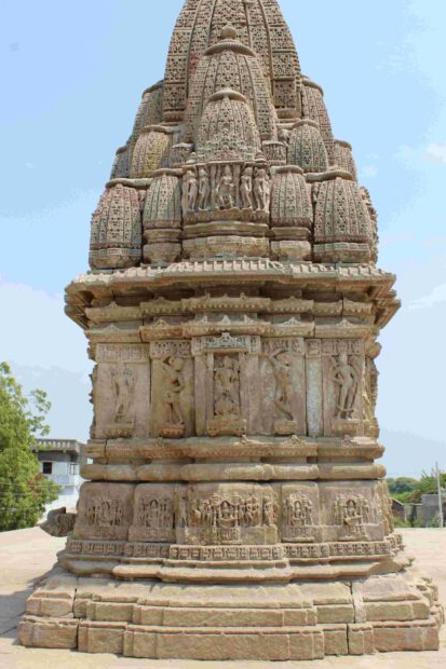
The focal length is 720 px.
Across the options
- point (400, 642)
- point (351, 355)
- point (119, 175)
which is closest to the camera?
point (400, 642)

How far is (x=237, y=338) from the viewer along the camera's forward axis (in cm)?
832

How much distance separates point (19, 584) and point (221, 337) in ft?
19.7

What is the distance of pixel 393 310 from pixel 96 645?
588 cm

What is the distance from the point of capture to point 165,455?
8362mm

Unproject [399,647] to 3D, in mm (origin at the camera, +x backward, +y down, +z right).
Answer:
(-7228, 3121, 1751)

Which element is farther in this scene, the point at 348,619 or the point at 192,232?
the point at 192,232

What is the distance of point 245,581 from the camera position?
7.47 m

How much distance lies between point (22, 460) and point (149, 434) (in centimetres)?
1810

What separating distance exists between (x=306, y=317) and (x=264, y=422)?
1362 millimetres

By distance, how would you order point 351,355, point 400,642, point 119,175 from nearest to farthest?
point 400,642 < point 351,355 < point 119,175

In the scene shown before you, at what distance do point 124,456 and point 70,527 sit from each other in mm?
1414

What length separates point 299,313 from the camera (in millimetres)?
8598

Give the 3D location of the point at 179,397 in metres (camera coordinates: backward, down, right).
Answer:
(-8.51, 0.75, -0.51)

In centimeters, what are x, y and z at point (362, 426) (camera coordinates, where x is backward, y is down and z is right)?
(-850, 109, 164)

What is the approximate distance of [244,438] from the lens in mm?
8061

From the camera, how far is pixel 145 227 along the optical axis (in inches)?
358

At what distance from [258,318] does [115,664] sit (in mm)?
3959

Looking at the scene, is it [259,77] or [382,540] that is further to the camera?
[259,77]

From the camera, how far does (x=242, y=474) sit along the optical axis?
7949mm

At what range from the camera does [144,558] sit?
7.84 meters

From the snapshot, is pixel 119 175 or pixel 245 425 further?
pixel 119 175

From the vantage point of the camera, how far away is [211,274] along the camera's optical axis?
8.26m
